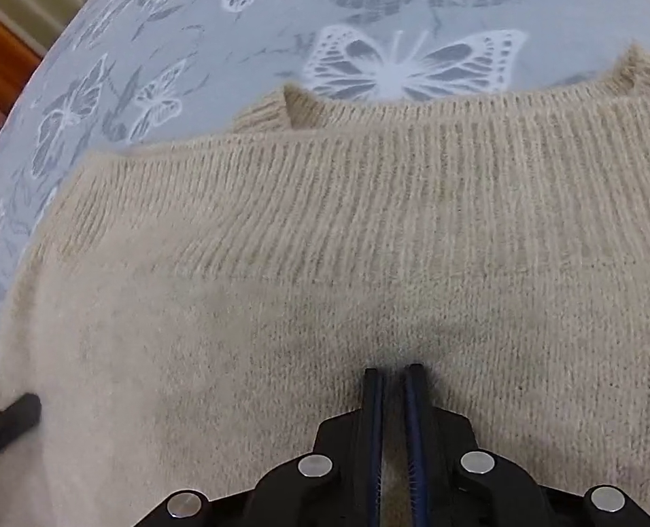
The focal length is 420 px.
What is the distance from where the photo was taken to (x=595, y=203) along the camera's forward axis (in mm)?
113

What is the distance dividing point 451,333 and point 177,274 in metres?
0.111

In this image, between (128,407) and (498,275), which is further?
(128,407)

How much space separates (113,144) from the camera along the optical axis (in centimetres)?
26.7

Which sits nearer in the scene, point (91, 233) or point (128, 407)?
point (128, 407)

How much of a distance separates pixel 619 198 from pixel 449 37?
0.378 feet

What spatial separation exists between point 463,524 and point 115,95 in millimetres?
366

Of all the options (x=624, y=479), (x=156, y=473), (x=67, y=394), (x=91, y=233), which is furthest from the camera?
(x=91, y=233)

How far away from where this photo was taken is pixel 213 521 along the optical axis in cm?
6.6

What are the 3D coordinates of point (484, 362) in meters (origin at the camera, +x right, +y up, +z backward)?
(0.044, -0.028, -0.111)

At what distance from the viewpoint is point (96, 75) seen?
35.4 cm

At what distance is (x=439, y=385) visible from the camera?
0.114 m

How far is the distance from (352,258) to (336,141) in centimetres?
5.1

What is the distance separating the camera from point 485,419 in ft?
0.343

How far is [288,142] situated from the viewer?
0.170 m

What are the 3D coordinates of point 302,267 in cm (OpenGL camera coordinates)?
(-0.8, -0.1, -14.5)

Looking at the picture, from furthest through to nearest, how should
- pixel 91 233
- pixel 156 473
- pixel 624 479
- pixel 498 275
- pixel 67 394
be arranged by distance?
pixel 91 233
pixel 67 394
pixel 156 473
pixel 498 275
pixel 624 479

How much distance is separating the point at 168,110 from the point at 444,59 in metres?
0.173

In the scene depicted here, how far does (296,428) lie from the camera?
0.415 ft

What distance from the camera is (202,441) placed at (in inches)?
5.49

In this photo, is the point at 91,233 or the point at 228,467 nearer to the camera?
the point at 228,467

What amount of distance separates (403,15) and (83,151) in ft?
0.835

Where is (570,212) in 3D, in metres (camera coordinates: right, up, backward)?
(0.076, 0.017, -0.115)
